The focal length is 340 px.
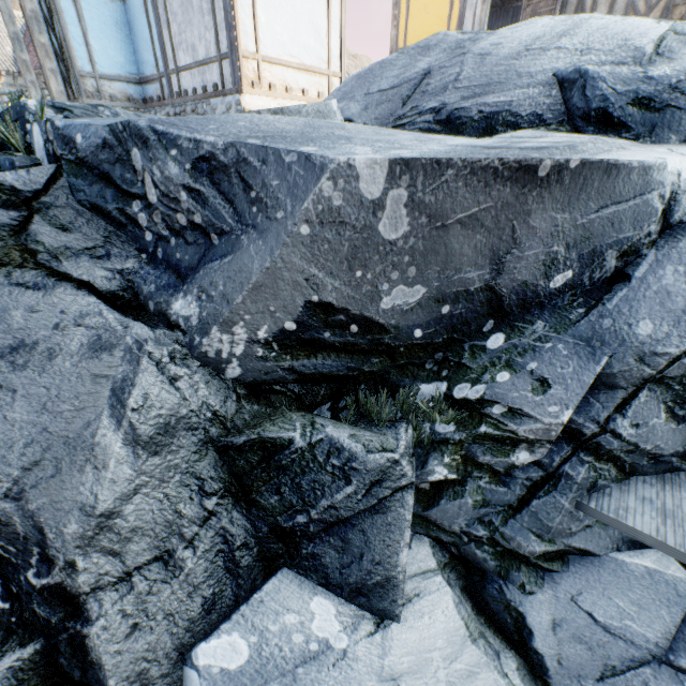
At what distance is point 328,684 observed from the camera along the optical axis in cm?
273

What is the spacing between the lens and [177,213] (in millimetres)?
2598

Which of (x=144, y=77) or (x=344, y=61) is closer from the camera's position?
(x=344, y=61)

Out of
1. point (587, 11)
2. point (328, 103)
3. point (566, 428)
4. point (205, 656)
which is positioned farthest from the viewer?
point (587, 11)

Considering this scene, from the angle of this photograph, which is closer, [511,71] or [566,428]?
[566,428]

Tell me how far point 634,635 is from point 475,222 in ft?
15.1

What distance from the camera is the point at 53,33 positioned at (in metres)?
8.48

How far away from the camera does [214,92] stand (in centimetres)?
736

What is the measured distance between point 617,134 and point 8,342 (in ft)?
18.6

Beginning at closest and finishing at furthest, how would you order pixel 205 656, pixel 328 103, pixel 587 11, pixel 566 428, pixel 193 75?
pixel 205 656 → pixel 566 428 → pixel 328 103 → pixel 193 75 → pixel 587 11

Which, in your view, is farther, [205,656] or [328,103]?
[328,103]

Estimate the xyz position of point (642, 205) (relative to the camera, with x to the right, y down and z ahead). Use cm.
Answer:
(244, -112, 279)

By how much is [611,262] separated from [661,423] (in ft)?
5.27

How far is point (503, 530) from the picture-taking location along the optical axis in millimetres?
3656

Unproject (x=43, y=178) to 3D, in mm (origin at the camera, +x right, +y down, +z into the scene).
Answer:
(-2460, -1351, 2816)

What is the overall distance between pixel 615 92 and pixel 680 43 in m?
1.36

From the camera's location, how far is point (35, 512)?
2.27m

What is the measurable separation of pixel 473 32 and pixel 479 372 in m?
4.81

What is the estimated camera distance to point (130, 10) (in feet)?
28.3

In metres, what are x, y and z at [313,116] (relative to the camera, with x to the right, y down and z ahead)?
(-0.33, -2.52, 3.82)

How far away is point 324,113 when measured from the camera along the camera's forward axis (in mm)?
3918

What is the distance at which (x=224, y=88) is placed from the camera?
715cm

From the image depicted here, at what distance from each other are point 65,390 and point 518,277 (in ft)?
12.1
